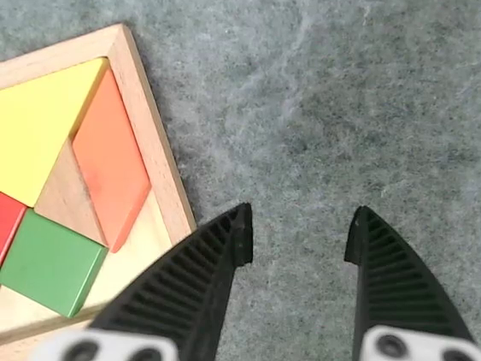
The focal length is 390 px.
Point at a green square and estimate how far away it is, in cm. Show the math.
Position in the image: (51, 262)
Endpoints: (33, 300), (69, 228)
Size in pixels = √((69 − 33)² + (300 − 228)²) = 80 px
Actual size ≈ 3.8 cm
Depth = focal length × actual size / size in pixels = 390 × 3.8 / 80 = 18.5 cm
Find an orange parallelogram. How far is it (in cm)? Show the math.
Position in the image: (111, 169)
Endpoints: (80, 171), (139, 150)
Size in pixels = √((139 − 80)² + (171 − 150)²) = 63 px
Actual size ≈ 2.8 cm
Depth = focal length × actual size / size in pixels = 390 × 2.8 / 63 = 17.3 cm
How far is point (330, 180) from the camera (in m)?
0.171
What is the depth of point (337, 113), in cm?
16.8
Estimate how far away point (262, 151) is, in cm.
17.0
